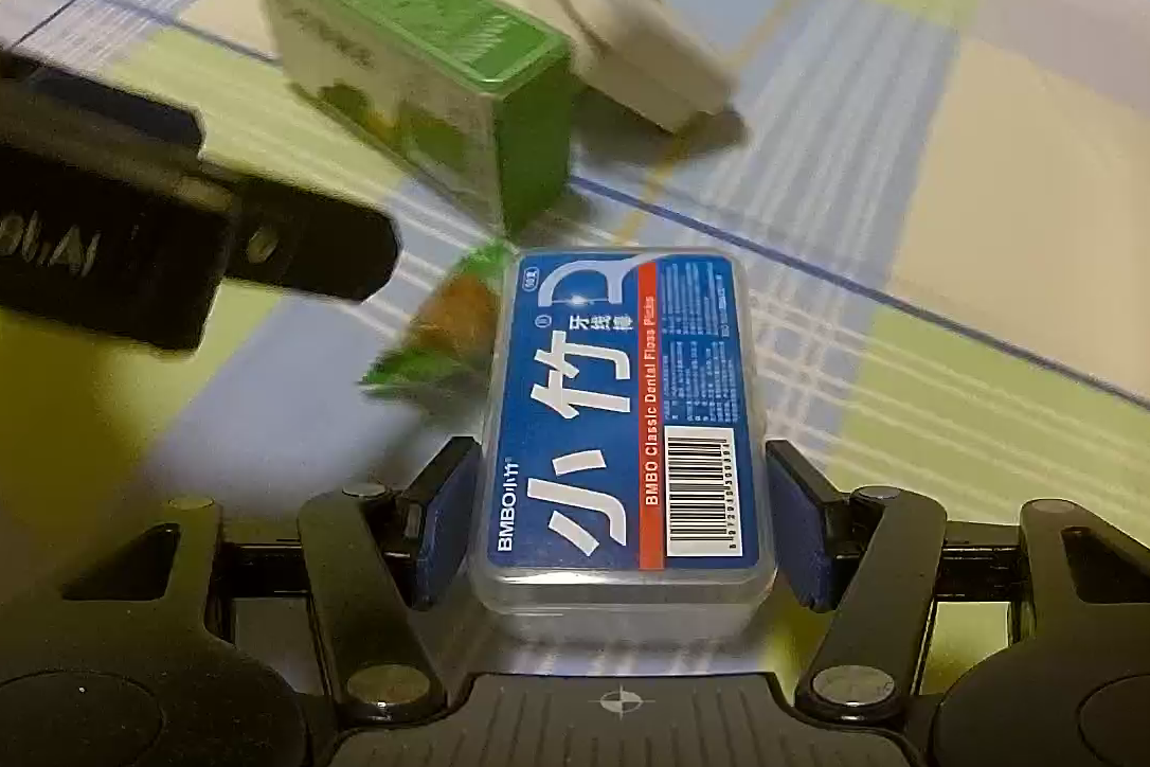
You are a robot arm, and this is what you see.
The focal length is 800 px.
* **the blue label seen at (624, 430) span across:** 0.042 m
